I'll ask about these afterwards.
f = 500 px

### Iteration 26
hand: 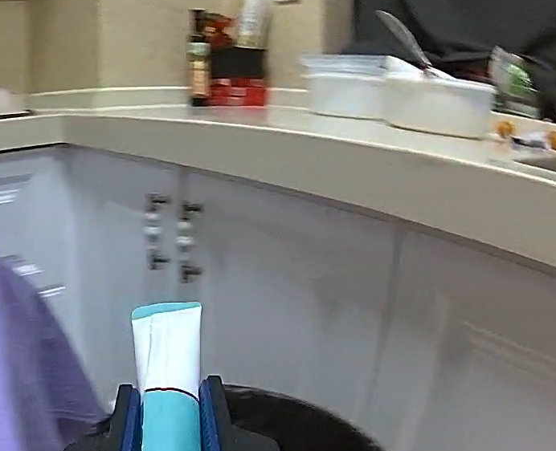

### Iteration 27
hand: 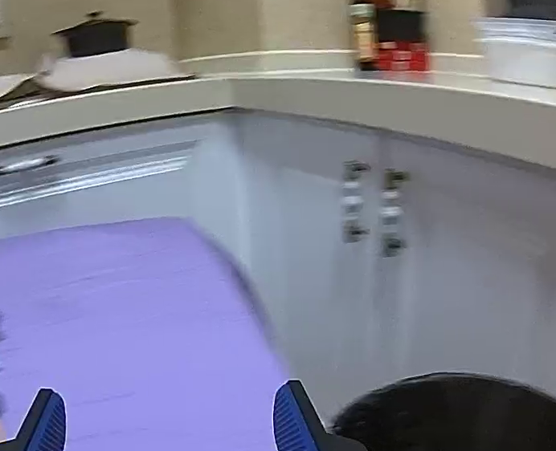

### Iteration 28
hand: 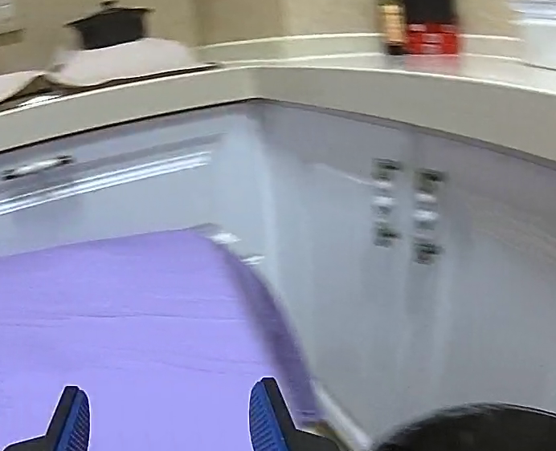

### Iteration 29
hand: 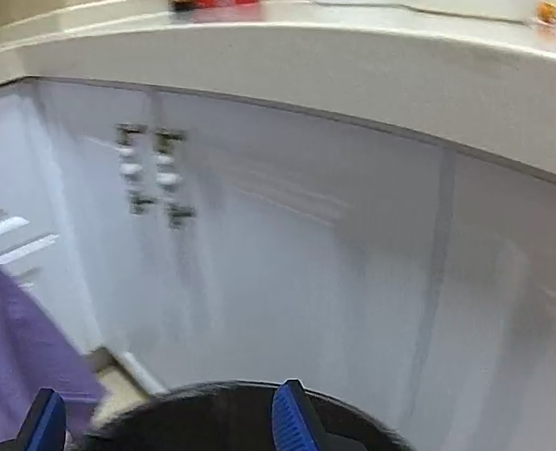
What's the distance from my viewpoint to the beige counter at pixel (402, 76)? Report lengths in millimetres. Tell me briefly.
278 millimetres or so.
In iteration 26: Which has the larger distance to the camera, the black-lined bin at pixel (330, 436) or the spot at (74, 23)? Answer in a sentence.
The spot at (74, 23) is the more distant one.
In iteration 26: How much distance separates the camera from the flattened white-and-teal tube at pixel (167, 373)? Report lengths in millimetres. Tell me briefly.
Maybe 117 millimetres.
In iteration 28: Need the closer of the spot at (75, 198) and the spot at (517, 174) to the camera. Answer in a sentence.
I'd say the spot at (517, 174).
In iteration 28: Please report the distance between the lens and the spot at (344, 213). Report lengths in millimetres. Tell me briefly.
Somewhere near 772 millimetres.
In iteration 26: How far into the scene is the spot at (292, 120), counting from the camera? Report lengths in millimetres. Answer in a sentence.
I'd say 758 millimetres.
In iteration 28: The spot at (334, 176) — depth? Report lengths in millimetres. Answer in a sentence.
That's 770 millimetres.
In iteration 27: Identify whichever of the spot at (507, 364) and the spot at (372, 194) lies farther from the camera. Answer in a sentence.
I'd go with the spot at (372, 194).
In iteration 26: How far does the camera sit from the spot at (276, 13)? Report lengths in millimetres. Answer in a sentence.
It's about 1226 millimetres away.
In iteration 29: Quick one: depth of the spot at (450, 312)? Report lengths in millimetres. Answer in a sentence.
That's 349 millimetres.
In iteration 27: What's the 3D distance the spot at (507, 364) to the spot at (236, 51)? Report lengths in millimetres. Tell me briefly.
Looks like 908 millimetres.
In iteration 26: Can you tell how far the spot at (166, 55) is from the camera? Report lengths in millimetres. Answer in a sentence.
The spot at (166, 55) sits about 1141 millimetres away.
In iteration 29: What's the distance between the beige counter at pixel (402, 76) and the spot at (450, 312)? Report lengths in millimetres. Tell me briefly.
Straight line: 174 millimetres.
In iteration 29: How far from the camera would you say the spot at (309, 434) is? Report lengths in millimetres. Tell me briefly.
97 millimetres from the camera.
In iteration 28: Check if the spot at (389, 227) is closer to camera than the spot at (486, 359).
no
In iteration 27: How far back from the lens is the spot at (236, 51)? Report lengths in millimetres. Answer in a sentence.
It's roughly 1132 millimetres from the lens.
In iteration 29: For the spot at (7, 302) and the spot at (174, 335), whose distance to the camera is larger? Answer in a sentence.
The spot at (174, 335) sits farther back.
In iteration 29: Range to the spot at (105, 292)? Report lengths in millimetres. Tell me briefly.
907 millimetres, roughly.
